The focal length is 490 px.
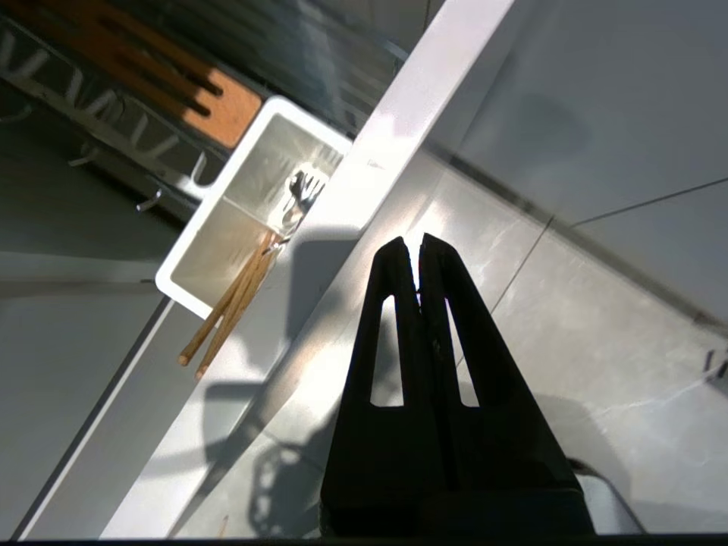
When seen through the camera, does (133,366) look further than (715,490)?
No

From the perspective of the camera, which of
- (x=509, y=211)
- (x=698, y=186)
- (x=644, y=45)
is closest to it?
(x=644, y=45)

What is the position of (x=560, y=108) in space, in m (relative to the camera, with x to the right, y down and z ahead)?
(0.184, -0.154, 0.457)

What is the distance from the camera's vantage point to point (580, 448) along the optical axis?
0.902m

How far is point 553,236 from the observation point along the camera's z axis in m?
0.877

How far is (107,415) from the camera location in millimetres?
535

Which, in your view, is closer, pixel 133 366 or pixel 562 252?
pixel 133 366

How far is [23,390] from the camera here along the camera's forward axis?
375 mm

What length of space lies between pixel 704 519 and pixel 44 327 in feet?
3.674

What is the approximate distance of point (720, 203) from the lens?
0.459 m

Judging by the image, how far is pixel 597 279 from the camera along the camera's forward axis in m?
0.891

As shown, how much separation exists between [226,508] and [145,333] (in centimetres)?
59.8

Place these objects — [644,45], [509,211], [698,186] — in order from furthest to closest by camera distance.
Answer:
[509,211], [698,186], [644,45]

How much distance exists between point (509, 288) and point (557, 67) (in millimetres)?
546

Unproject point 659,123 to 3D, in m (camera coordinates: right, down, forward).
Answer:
(0.241, -0.123, 0.397)

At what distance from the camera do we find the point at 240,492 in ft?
3.151

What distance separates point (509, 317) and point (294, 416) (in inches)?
17.39

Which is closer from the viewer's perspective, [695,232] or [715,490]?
[695,232]

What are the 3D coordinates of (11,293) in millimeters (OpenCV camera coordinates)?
(-229, 14, 321)

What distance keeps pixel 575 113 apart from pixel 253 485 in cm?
86.2

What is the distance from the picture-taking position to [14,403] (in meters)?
0.373

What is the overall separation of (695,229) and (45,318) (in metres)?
0.630

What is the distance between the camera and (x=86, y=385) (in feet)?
1.518
